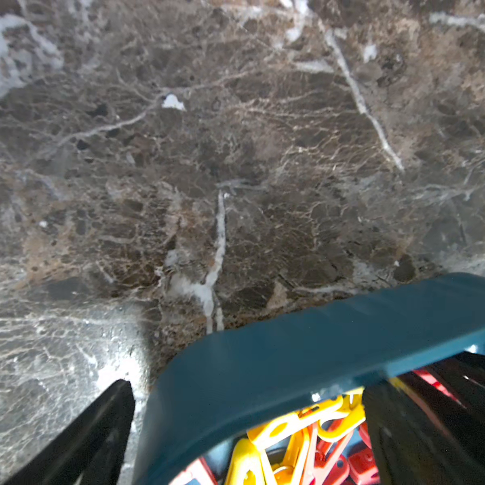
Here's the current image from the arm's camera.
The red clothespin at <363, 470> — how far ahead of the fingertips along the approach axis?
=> Around 2.9 cm to go.
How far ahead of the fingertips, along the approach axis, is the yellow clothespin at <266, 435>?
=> 2.2 cm along the approach axis.
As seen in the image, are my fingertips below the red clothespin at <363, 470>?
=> No.
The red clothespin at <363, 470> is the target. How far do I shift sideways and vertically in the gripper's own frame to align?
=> Shift 7.6 cm to the right and 11.6 cm down.
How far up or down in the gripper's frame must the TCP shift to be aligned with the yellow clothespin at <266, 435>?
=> Move the gripper 6.6 cm down.
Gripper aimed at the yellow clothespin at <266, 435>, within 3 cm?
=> No
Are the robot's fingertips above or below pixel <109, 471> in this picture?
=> The robot's fingertips appear above pixel <109, 471> in the picture.
